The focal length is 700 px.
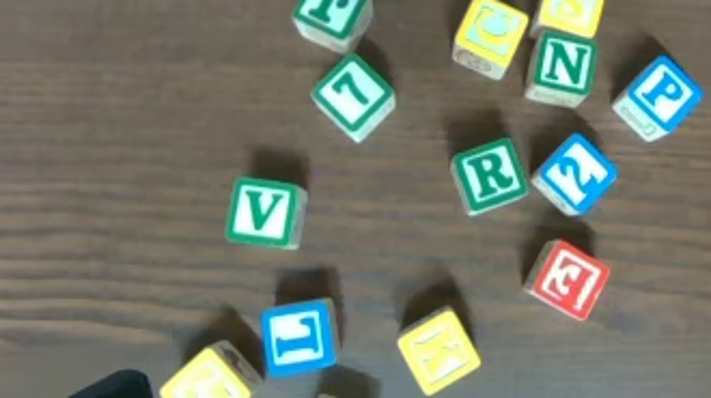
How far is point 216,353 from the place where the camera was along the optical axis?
343 mm

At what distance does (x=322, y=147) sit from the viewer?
1.232 ft

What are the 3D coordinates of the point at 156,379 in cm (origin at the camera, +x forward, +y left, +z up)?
(37.3, 9.5, -8.9)

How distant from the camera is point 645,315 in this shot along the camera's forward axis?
1.158 ft

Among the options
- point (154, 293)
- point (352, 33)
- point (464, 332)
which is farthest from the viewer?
point (154, 293)

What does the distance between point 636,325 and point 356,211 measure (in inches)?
6.27

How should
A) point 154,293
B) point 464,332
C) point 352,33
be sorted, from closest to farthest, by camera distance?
1. point 464,332
2. point 352,33
3. point 154,293

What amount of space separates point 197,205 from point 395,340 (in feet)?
0.402

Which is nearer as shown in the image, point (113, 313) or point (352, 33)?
point (352, 33)

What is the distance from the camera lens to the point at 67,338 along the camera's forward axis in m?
0.379

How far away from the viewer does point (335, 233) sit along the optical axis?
0.371 meters

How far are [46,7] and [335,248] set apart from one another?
19.6cm

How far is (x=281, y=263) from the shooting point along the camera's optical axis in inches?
14.66

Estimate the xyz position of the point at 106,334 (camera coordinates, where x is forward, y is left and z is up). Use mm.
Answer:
(377, 120, -66)

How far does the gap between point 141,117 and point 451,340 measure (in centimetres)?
19.6

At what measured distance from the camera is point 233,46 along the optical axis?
384mm

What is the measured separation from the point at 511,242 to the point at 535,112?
71 millimetres

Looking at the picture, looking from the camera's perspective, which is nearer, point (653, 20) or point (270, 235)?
point (270, 235)

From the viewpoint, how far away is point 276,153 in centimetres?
37.7

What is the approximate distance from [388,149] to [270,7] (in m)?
0.099

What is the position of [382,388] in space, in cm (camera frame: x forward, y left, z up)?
(36.3, -1.5, -9.6)

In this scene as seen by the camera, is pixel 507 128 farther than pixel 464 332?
Yes

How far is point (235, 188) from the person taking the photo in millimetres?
347
